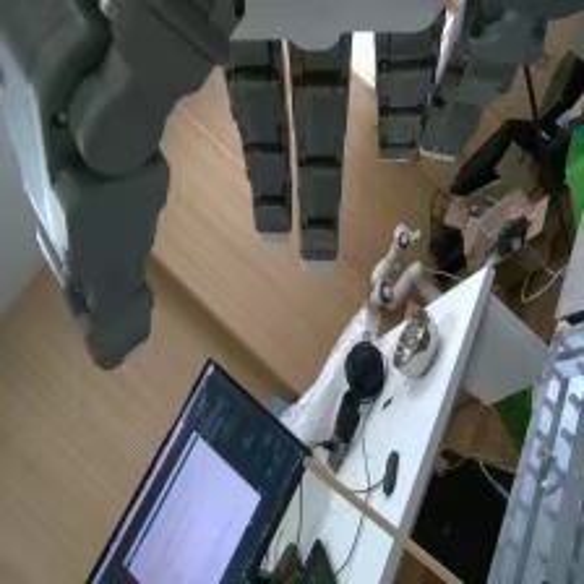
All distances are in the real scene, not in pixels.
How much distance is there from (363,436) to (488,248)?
1.558 m

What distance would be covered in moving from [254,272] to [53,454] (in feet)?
5.267

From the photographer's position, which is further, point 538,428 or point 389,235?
point 389,235

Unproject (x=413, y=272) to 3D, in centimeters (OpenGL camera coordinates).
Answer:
(86.8, 10.1, -264.0)

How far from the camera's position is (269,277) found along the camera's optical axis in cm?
269.4

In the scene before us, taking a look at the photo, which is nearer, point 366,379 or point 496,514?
point 496,514

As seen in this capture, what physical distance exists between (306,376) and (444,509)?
5.429 feet

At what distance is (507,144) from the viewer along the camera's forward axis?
207.2 cm

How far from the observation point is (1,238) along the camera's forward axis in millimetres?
2046

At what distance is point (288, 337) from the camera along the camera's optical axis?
8.465ft

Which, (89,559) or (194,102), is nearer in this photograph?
(89,559)

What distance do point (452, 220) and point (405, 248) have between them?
37.9cm

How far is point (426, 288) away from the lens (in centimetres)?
265.4

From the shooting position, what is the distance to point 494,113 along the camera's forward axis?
2.580 m

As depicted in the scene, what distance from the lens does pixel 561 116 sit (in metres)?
2.009

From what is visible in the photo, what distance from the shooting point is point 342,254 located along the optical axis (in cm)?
288.7

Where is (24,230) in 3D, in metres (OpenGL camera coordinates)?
(-1.653, 0.275, -2.159)

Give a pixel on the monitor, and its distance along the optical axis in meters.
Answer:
(196, 488), 0.874 meters
